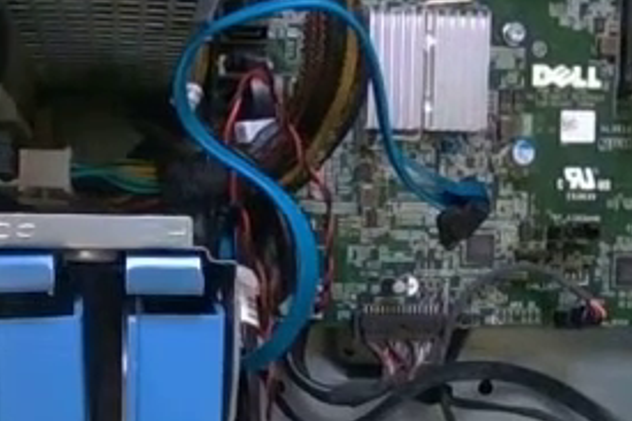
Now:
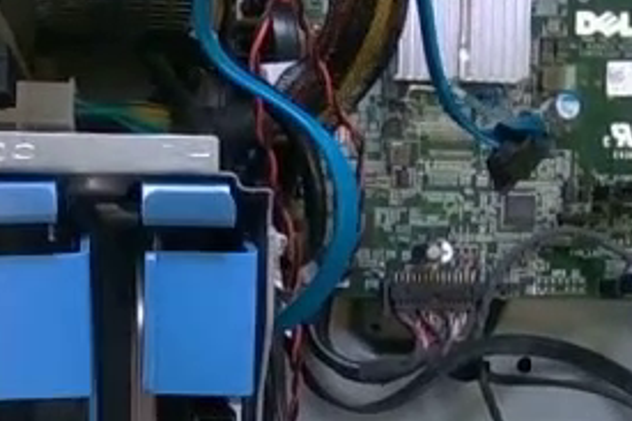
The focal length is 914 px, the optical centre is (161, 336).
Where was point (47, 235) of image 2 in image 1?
[46, 296]
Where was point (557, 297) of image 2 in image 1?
[514, 327]
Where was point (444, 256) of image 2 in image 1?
[410, 290]
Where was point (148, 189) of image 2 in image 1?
[131, 262]
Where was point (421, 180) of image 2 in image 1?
[389, 220]
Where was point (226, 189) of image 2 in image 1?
[197, 262]
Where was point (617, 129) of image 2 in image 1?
[569, 173]
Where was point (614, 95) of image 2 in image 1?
[568, 141]
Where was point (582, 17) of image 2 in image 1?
[538, 70]
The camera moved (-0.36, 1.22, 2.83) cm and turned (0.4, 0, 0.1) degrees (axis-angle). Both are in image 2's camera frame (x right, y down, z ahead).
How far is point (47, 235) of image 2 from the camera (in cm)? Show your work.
In image 1: (46, 296)
Lens distortion: small
With the camera's turn undone = (46, 296) rotated by (-0.4, 0, -0.1) degrees = (46, 303)
Shift in y = 303 - 235 = 68 px
Pixels from centre = 303 - 336 = -33 px
Depth = (focal length * move down - pixels from centre * move ahead) / shift = (914 * 1.22 - (-33) * 2.83) / 68 = (1115.08 - (-93.39)) / 68 = 1208.47 / 68 = 17.8 cm
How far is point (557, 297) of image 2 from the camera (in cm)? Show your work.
In image 1: (514, 327)
Lens distortion: small
With the camera's turn undone = (514, 327) rotated by (-0.4, 0, -0.1) degrees = (514, 333)
Shift in x = 514 - 557 = -43 px
Pixels from centre = 514 - 161 = 353 px
Depth = (focal length * move right - pixels from centre * move ahead) / shift = (914 * (-0.36) - 353 * 2.83) / (-43) = (-329.04 - 998.99) / (-43) = -1328.03 / (-43) = 30.9 cm
